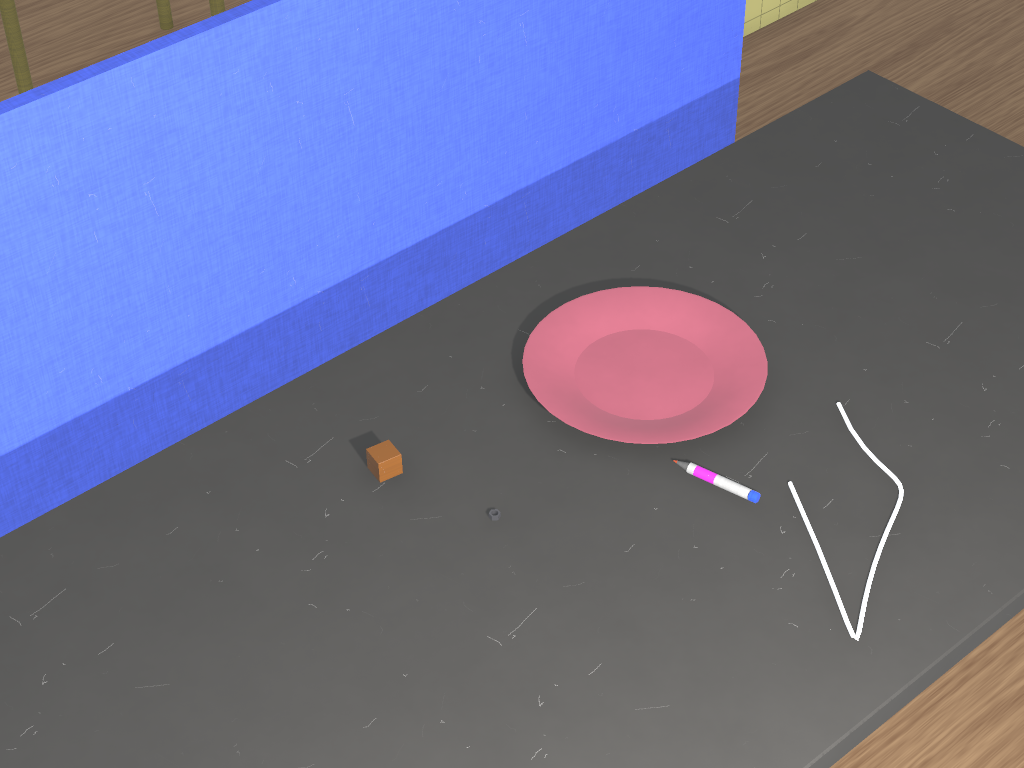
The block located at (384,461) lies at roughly 1.6 m from the camera.
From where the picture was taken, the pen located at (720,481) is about 1.6 m away.
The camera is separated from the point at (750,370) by 1.8 m.
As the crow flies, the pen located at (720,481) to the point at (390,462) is 0.3 m.
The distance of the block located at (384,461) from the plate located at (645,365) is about 0.3 m.
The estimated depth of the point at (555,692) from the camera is 1.5 m.
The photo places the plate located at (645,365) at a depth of 1.8 m.
